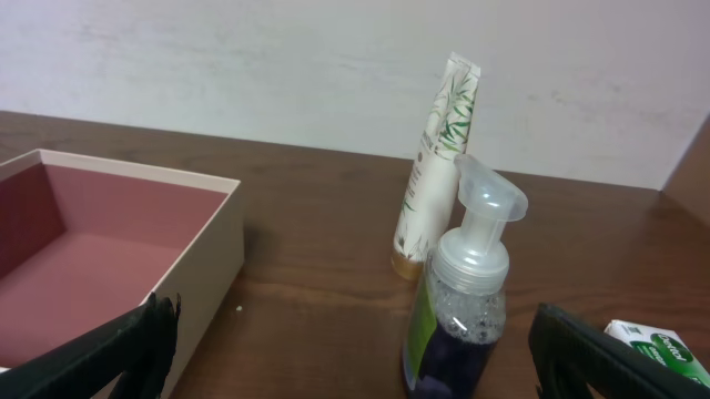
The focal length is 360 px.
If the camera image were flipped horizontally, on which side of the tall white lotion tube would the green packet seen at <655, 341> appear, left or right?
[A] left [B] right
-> A
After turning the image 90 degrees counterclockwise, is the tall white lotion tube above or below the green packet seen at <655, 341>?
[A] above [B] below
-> B
